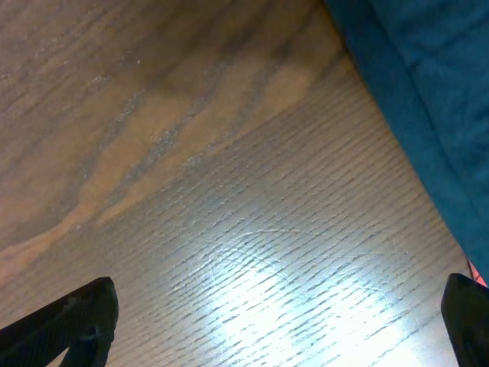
How do I reposition the tool tip sideways and up or down so it's aimed at the dark navy blue cloth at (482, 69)? Roughly is fine.

4 inches to the right and 2 inches up, roughly.

How far does the hand need to go straight ahead to be even with the dark navy blue cloth? Roughly is fine.

The dark navy blue cloth is 4 inches ahead.

